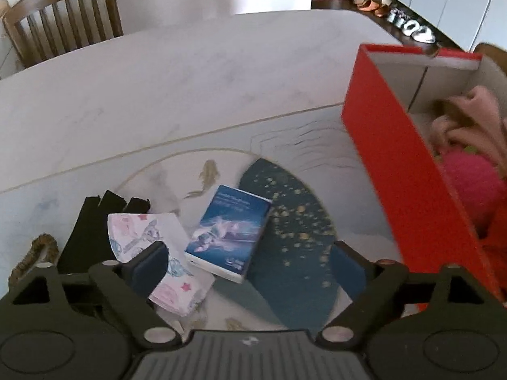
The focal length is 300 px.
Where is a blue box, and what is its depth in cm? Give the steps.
Pixel: (228, 231)
Opposite edges: (211, 272), (244, 191)
Size in the image = √((244 − 211)² + (272 − 191)²) = 87 px
Actual size ≈ 7.7 cm
Distance = focal length × actual size ÷ size in the image = 300 × 7.7 ÷ 87 = 26.6 cm
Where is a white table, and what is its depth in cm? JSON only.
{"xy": [171, 74], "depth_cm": 41.6}
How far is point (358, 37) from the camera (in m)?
0.49
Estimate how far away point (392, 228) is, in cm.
26.9
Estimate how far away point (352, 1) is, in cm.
229.4
